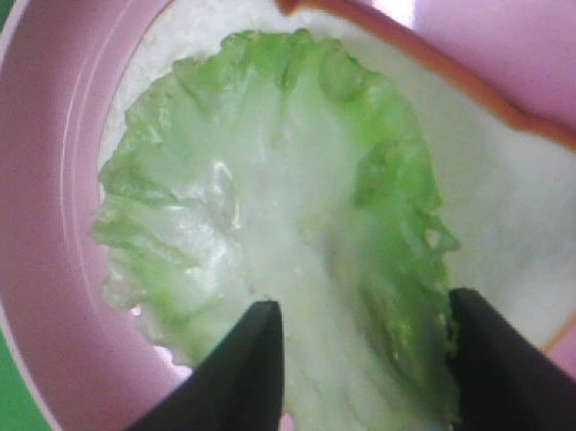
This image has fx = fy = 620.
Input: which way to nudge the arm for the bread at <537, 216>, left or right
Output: Right.
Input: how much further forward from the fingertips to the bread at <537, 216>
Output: Approximately 3.6 centimetres.
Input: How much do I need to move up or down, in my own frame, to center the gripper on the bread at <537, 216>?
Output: 0.9 centimetres up.
